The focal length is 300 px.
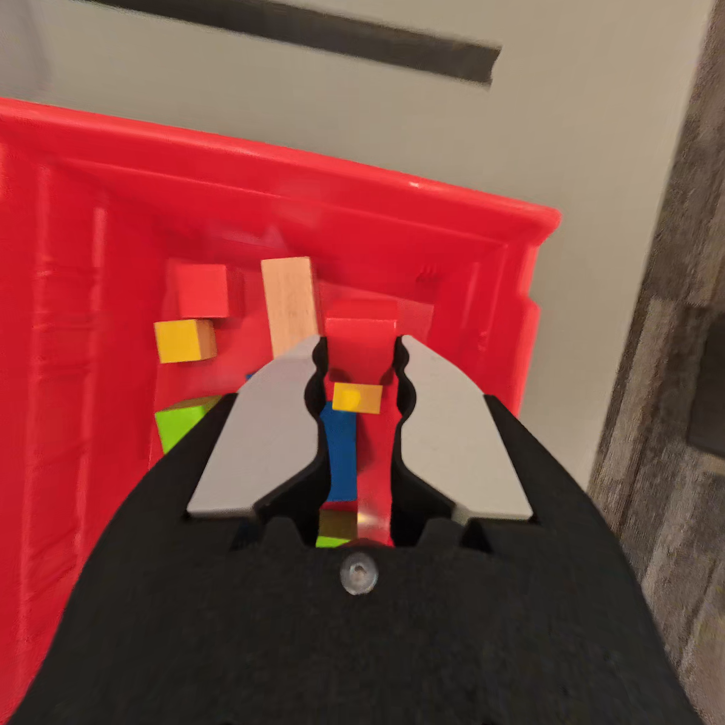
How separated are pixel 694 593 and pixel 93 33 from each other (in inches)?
72.68

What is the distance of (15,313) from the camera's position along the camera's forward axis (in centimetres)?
12.5

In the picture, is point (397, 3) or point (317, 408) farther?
point (397, 3)

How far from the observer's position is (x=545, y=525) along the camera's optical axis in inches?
2.37

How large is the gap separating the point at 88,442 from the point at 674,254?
1333 millimetres

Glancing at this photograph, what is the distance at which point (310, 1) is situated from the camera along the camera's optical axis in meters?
0.191

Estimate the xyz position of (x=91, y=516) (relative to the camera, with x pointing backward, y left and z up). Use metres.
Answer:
(-0.178, 0.159, -0.090)

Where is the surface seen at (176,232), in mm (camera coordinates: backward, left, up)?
(-195, 119, 83)

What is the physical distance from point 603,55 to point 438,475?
29.7 centimetres

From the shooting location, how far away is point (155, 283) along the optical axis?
0.195 meters

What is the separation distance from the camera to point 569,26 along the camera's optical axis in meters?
0.197

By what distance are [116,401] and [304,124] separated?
21.0 cm

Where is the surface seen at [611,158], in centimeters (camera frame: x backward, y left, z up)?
(-20.7, -16.9, 13.9)

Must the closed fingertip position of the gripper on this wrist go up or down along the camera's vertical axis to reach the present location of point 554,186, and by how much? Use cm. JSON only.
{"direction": "up", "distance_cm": 11.1}

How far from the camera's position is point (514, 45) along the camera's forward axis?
0.197m

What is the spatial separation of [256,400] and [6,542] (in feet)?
0.508

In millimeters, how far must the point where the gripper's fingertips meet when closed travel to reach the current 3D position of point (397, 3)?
224

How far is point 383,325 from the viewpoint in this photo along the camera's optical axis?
0.409ft

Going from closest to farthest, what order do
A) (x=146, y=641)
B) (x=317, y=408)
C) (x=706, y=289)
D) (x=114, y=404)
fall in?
(x=146, y=641), (x=317, y=408), (x=114, y=404), (x=706, y=289)

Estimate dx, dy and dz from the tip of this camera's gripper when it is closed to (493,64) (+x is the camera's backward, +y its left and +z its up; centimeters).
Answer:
(-5.5, -8.6, 18.4)

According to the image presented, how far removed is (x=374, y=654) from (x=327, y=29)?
294 mm

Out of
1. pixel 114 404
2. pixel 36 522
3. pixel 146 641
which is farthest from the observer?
pixel 114 404

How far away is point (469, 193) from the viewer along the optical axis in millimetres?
110

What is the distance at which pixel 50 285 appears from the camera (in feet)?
0.445

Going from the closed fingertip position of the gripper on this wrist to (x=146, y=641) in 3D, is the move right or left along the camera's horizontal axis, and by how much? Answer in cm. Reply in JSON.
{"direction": "left", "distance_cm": 2.9}

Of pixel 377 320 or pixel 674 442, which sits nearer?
pixel 377 320

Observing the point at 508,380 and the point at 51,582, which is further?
the point at 51,582
